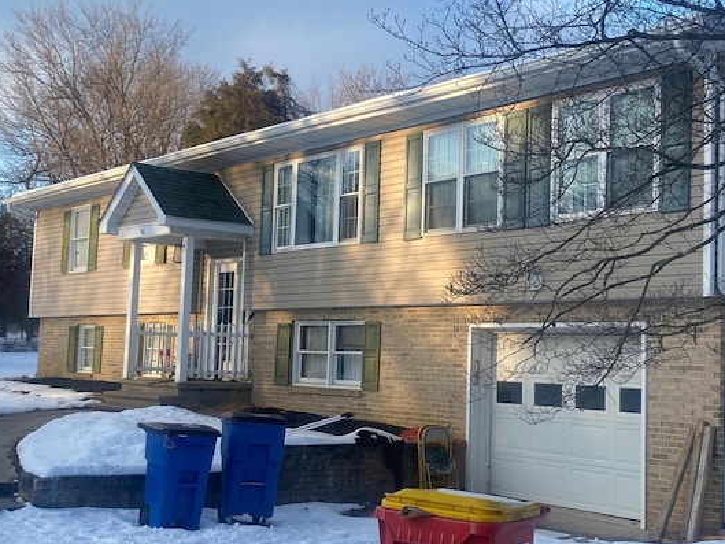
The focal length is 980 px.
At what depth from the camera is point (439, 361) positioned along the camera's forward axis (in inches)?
540

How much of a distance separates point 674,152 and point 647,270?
1442 millimetres

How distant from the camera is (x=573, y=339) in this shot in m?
12.3

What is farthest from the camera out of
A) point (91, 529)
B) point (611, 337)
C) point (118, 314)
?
point (118, 314)

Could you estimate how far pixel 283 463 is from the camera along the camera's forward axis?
39.5 feet

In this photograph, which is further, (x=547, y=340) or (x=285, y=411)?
(x=285, y=411)

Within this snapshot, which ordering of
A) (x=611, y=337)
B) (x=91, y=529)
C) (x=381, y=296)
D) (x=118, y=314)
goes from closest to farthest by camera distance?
(x=91, y=529)
(x=611, y=337)
(x=381, y=296)
(x=118, y=314)

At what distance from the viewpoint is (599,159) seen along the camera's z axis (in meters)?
11.3

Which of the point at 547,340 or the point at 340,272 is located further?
the point at 340,272

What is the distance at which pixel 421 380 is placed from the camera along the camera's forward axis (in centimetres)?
1397

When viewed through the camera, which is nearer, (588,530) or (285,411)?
(588,530)

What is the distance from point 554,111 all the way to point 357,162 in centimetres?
415

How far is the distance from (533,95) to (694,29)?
15.0 feet

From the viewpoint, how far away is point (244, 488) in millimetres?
10418

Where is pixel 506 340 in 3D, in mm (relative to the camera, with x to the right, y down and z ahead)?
(1946, 926, 13238)

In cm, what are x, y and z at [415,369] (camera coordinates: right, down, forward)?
(77, 139, 1406)

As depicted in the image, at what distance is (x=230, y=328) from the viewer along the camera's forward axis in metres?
17.5

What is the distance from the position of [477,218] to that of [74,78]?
30.7 m

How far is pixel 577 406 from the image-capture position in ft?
39.9

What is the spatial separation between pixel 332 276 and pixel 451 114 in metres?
3.41

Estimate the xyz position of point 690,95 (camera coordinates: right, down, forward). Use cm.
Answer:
(280, -151, 833)

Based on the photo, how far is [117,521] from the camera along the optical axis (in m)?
9.87

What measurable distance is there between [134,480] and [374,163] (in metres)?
6.41
